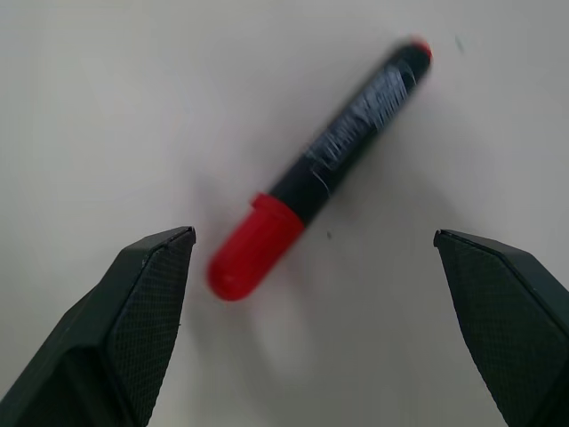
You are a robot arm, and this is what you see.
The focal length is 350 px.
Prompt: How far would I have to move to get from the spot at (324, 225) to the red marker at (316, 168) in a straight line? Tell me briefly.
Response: Close to 0.8 in.

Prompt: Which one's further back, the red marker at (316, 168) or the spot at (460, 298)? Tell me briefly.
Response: It's the red marker at (316, 168).

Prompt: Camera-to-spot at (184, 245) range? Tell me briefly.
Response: 3.6 in, roughly.

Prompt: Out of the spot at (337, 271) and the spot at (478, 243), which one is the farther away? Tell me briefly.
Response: Probably the spot at (337, 271).

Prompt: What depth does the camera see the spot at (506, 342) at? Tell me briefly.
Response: Roughly 2.8 in from the viewpoint.

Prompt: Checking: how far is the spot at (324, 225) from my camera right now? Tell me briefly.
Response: About 4.9 in from the camera.

